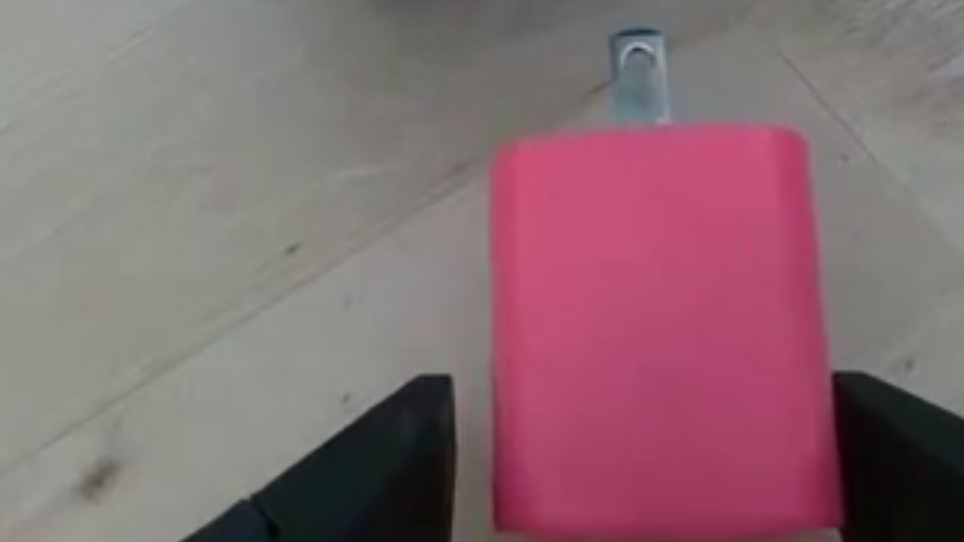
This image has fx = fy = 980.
### Dragging both straight at the camera, does the metal prong reach it after the pink plug adapter?
yes

### If a function returns true when its first argument is nearer the camera, does `check(the metal prong, the pink plug adapter)` return true?
no

### Would you be wrong to say the metal prong is in neither the centre nor the left of the picture?
no

### Viewing this photo on a small screen that starts at the top and scrolls down, which of the pink plug adapter or the metal prong comes into view last?
the pink plug adapter

